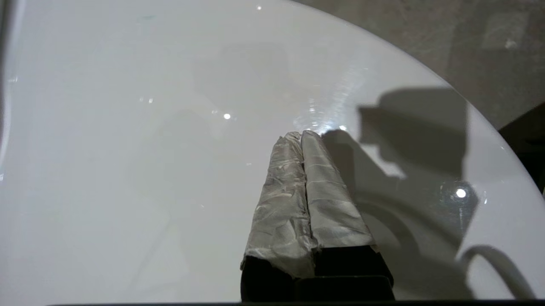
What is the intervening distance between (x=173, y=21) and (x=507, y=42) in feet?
3.011

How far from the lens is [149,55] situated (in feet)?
0.732

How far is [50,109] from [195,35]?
16.6 centimetres

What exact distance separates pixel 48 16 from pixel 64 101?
73 millimetres

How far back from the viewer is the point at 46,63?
243mm

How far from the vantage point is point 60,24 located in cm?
23.3

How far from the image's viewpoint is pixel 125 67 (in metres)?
0.229

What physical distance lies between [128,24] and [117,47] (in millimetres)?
22

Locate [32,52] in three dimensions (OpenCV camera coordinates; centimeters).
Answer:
(-21.8, -9.6, 24.6)

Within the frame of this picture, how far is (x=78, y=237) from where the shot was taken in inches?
10.93

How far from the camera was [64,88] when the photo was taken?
246 mm

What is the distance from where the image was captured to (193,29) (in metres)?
0.204

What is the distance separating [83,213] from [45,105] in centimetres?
11.0

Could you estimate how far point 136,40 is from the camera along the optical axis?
0.219 m

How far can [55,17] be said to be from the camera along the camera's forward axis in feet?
0.770

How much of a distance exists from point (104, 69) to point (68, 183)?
0.128 meters

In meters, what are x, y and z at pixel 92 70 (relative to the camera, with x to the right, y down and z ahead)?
(-0.155, -0.075, 0.235)

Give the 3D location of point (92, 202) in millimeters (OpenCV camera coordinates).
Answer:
(-181, 45, 274)
